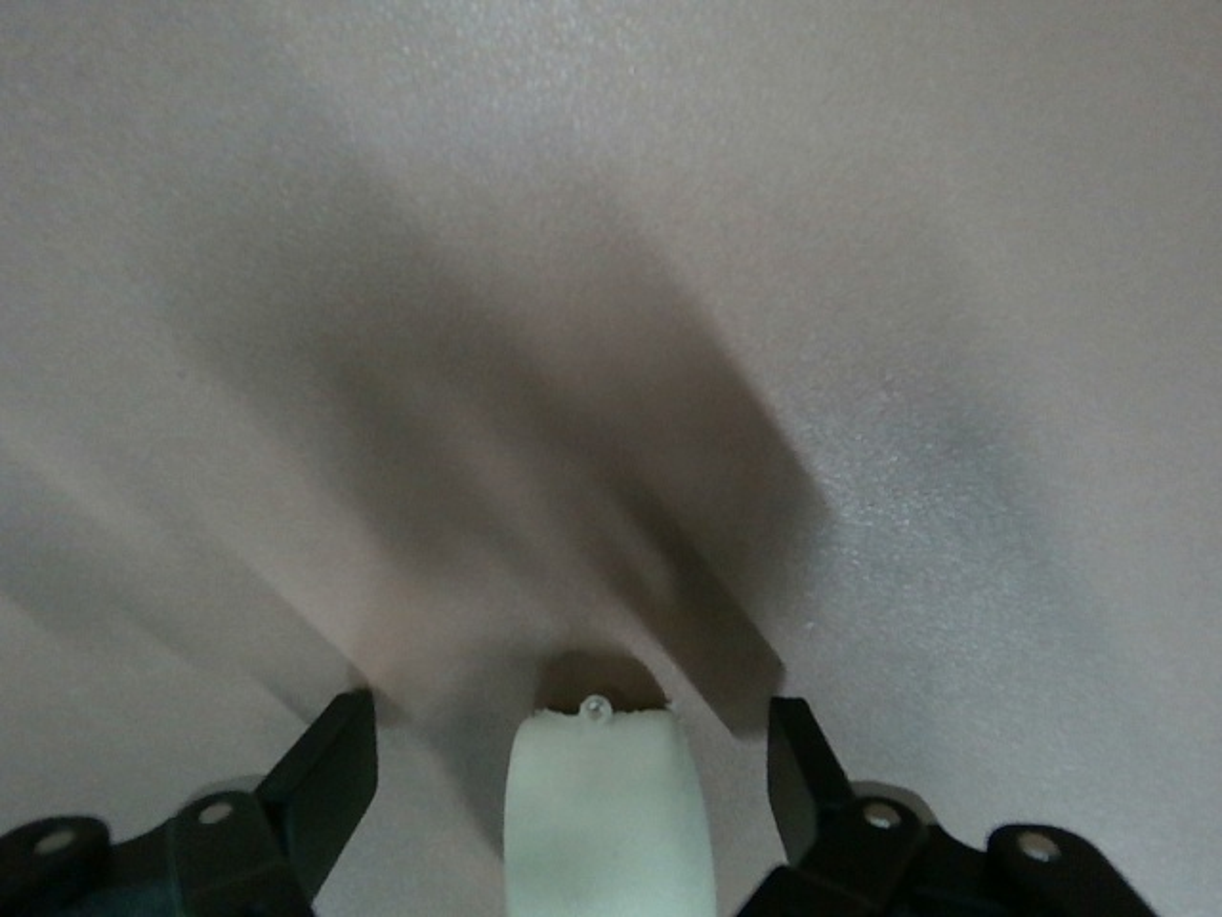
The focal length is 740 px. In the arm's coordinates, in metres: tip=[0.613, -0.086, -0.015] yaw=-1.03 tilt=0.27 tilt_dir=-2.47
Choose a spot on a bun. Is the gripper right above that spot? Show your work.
Bun: at (596, 812)
Where the gripper would land: (570, 746)
Error right in the picture ≈ 0.005 m
Error up in the picture ≈ 0.013 m (measured in the arm's xy plane; from this camera angle, the point appears below the landing spot)
Picture right, in the arm's axes = (cos(yaw), sin(yaw)) = (cos(-1.03), sin(-1.03)) = (0.515, -0.857)
Picture up, in the arm's axes = (-sin(yaw), cos(yaw)) = (0.857, 0.515)
Move = error right × picture right + error up × picture up = 0.005 × (0.515, -0.857) + 0.013 × (0.857, 0.515) = (0.014, 0.002) m
New position = tip + move = (0.613, -0.086) + (0.014, 0.002) = (0.627, -0.084) m
Distance to move = √(0.014² + 0.002²) = 0.014 m
Lined up (within 0.02 m)? 0.014 < 0.02, so yes
